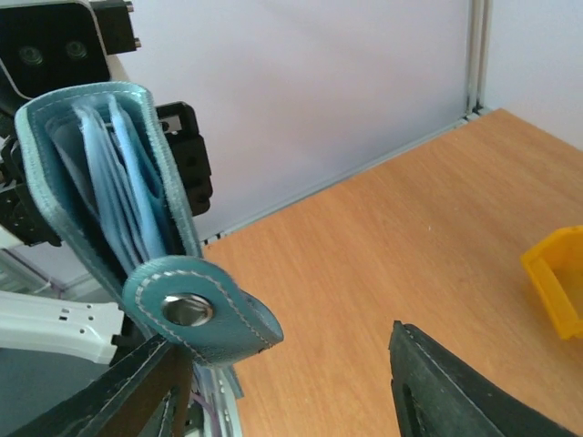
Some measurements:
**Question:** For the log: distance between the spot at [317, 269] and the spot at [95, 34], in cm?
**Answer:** approx. 50.8 cm

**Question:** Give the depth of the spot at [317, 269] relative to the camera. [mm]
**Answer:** approx. 619 mm

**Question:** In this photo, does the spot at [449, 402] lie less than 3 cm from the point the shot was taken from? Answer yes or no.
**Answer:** no

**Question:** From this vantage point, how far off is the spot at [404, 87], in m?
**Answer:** approx. 0.739 m

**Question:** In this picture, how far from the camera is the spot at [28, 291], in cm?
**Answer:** approx. 73.3 cm

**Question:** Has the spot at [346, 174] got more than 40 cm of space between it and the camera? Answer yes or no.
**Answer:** yes

